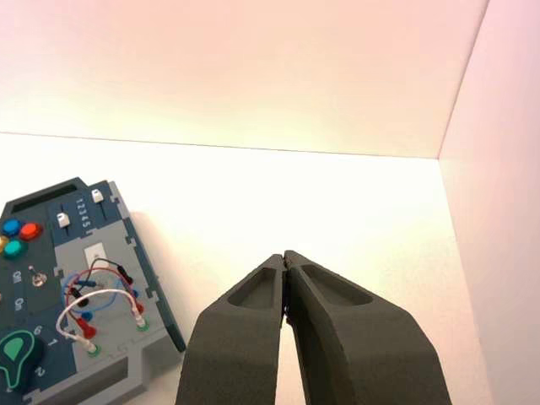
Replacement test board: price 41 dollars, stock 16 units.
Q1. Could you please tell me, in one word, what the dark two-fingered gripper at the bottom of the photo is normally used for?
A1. Grasping

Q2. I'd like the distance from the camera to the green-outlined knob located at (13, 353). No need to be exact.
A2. 36 cm

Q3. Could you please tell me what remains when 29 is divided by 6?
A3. A remainder of 5

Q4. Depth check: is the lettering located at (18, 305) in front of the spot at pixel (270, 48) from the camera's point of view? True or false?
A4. True

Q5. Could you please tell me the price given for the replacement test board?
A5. The replacement test board is priced at 41 dollars.

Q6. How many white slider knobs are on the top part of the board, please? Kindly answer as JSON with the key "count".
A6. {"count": 2}

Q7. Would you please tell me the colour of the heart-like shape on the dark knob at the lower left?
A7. The heart-like shape is green.

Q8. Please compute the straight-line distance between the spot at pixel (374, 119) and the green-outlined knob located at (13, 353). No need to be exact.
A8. 65 cm

